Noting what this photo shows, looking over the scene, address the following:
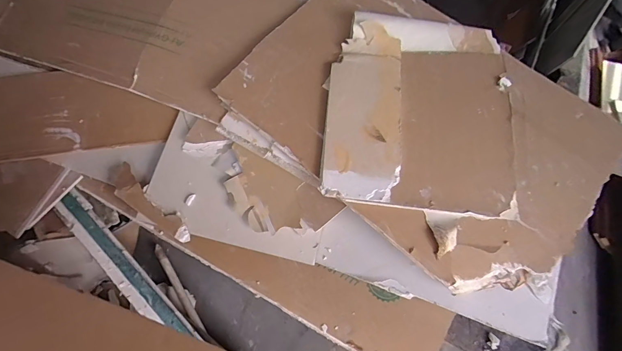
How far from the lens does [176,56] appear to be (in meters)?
0.980

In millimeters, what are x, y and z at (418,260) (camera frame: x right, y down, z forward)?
(250, 196, 746)

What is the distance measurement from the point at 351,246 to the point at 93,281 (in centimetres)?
94.5

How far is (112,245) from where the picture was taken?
1.040 m

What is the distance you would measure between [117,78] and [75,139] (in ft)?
0.760

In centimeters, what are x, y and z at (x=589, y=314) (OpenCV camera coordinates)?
(86.7, 43.1, 100.7)

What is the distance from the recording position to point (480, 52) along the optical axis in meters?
0.945

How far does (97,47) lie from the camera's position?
1027 mm

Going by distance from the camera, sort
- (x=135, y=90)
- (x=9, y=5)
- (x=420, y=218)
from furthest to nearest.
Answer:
(x=9, y=5) → (x=135, y=90) → (x=420, y=218)

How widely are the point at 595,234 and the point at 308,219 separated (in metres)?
1.197

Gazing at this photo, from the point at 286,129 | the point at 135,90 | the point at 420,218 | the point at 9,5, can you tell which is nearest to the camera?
the point at 420,218

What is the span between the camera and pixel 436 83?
0.923 meters

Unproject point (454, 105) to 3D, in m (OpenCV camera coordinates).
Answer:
(0.401, -0.197, 0.900)

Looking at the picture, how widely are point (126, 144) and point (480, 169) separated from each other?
1.018m

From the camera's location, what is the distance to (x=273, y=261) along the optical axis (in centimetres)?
89.2

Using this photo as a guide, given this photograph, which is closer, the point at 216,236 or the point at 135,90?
the point at 216,236

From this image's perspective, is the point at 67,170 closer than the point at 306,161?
No

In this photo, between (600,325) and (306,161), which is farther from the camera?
(600,325)

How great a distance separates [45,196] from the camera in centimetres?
99.6

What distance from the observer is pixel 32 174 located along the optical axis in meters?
1.004

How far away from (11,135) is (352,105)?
1.080m

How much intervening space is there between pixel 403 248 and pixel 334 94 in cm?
42.9

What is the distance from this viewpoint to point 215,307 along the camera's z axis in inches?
42.27
